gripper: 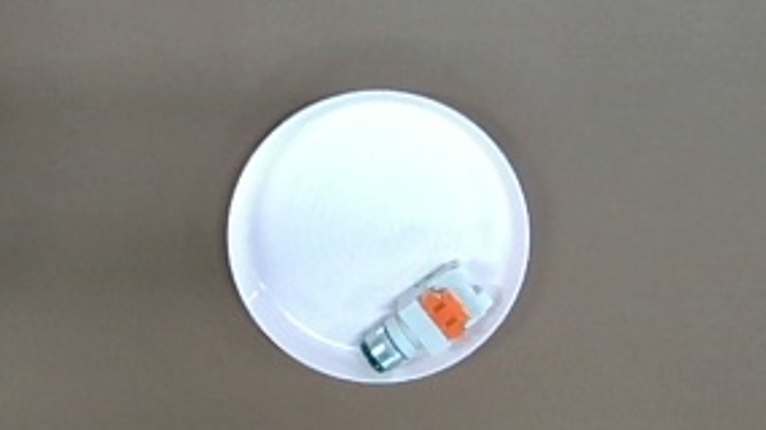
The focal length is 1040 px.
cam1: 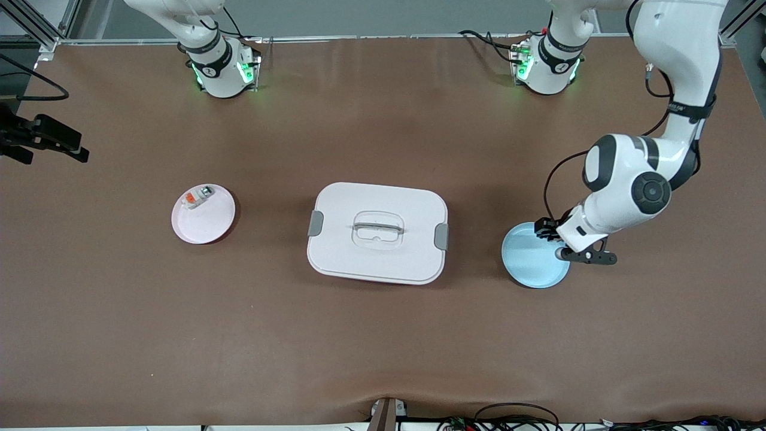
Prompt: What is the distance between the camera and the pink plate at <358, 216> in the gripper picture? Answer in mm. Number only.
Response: 644

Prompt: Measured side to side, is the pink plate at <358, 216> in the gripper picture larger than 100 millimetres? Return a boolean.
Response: True

